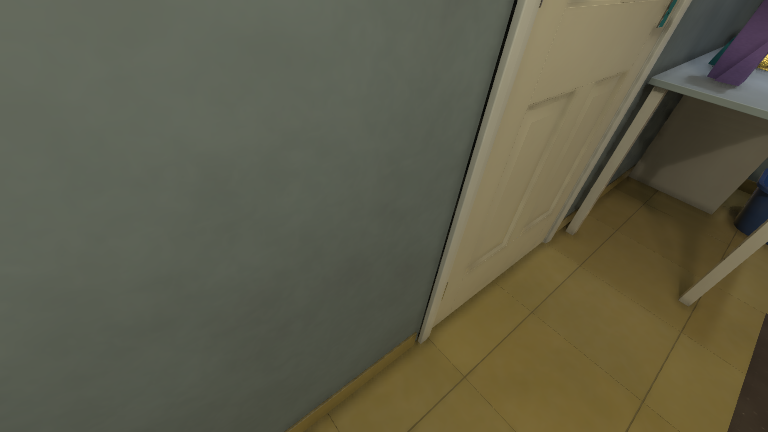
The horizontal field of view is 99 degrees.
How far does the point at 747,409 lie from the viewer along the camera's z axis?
3.479ft

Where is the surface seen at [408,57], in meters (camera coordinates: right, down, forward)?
(0.032, -0.205, 0.423)

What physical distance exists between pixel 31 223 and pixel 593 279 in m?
1.703

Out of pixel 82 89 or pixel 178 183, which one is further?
pixel 178 183

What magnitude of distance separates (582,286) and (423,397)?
34.03 inches

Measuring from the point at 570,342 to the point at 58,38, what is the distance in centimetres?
145.1

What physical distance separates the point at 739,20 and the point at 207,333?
8.740 ft

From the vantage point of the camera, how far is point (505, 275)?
1.413m

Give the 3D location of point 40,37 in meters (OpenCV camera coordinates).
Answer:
(-0.226, -0.117, 0.215)

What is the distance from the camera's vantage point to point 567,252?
5.089ft

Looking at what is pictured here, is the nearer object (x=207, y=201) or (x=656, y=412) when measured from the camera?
(x=207, y=201)

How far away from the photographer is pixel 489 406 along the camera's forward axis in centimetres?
101.0

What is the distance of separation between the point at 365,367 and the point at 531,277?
84.2cm

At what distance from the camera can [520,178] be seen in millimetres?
926

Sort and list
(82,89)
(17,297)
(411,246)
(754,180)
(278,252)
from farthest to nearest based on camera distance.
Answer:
(754,180), (411,246), (278,252), (17,297), (82,89)

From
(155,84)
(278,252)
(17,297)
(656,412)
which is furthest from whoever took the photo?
(656,412)

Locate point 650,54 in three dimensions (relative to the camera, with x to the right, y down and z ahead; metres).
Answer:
(0.842, -0.510, 1.034)

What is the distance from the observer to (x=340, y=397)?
958 millimetres

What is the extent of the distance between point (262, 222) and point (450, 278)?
28.12 inches

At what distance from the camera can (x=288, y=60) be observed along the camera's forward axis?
12.87 inches

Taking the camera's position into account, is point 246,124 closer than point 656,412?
Yes

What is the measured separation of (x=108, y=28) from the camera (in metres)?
0.233

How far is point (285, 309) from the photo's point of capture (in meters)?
0.557
